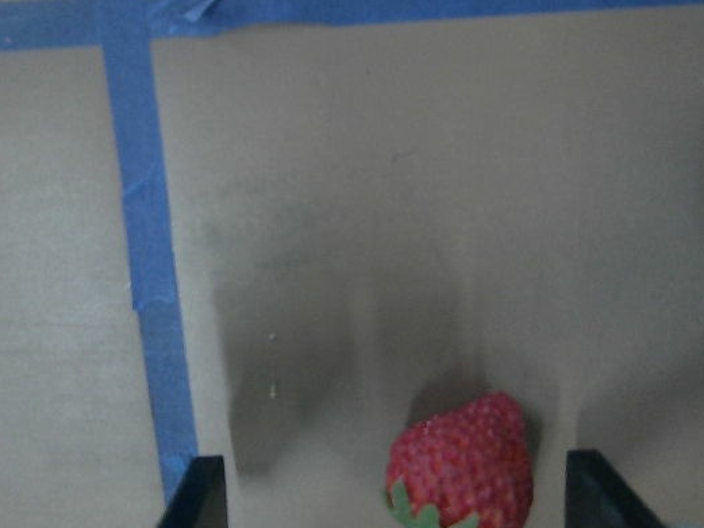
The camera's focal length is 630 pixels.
Say the depth of point (693, 207). Answer: Estimated at 13.8 centimeters.
What's the spatial distance between point (658, 482) and point (333, 54)? Answer: About 12.8 centimeters, straight-line.
Estimate the camera's range to point (473, 88). Answer: Looks like 13.1 centimeters.
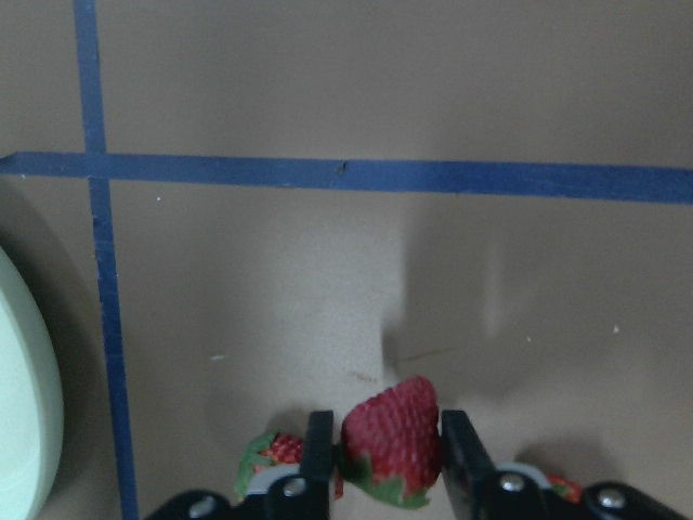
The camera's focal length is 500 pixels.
Say the depth of point (331, 404). Answer: Estimated at 18.4 centimeters.
What's the spatial distance between point (391, 202) and point (331, 404)? Answer: About 7.8 centimeters, straight-line.
Estimate the camera's range to point (391, 202). Answer: Looks like 16.3 centimeters.
